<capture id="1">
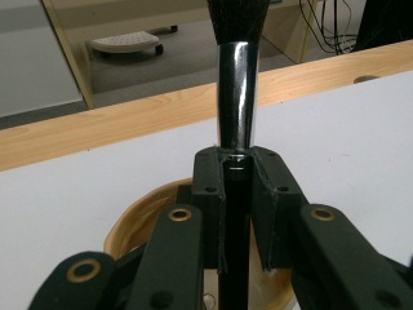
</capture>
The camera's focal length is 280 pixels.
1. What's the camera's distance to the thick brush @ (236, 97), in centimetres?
Around 8.3 cm.
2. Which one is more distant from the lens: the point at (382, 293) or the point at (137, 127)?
The point at (137, 127).
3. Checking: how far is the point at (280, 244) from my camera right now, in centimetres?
Around 7.4 cm.
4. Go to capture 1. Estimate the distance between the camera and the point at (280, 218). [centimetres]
Around 7.2 cm.
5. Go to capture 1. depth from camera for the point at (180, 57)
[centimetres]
Around 171.1 cm.
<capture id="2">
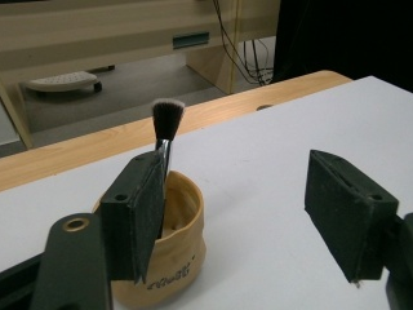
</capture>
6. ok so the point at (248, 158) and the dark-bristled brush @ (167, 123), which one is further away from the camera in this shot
The point at (248, 158).
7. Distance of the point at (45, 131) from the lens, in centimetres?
Around 146.7 cm.
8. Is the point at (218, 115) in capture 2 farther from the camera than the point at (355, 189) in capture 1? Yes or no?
Yes.
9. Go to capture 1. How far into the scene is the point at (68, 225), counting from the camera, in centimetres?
Around 20.7 cm.
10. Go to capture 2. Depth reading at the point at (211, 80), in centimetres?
Around 194.2 cm.
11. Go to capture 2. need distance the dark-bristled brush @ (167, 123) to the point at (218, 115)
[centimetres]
Around 27.5 cm.
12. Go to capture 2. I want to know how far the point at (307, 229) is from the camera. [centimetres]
Around 27.7 cm.
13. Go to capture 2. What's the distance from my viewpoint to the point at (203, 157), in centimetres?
Around 36.2 cm.
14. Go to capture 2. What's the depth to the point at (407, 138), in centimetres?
Around 39.8 cm.
